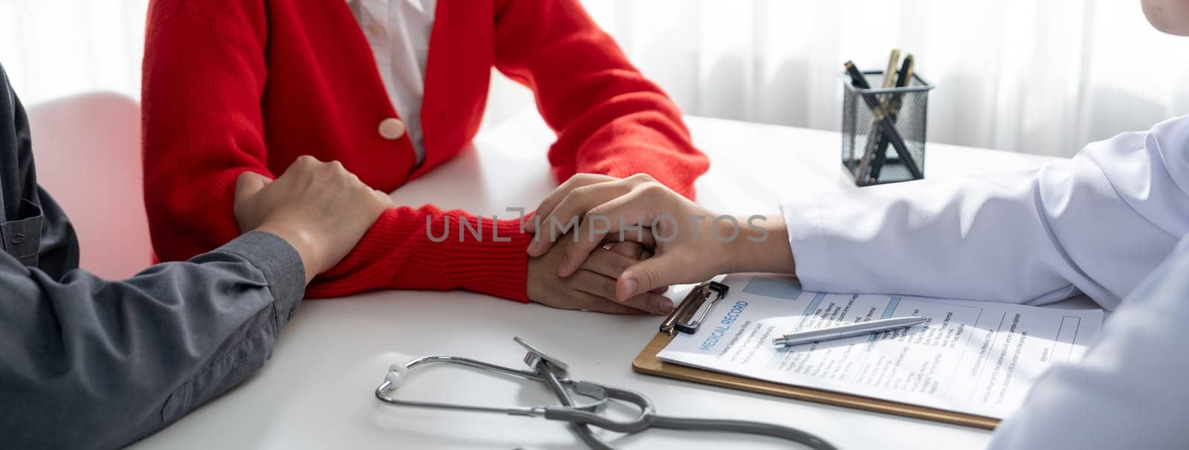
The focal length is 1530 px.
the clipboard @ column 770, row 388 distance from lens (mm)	1040
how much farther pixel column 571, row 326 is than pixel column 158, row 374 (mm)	157
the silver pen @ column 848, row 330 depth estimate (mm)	1096
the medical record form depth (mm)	1060
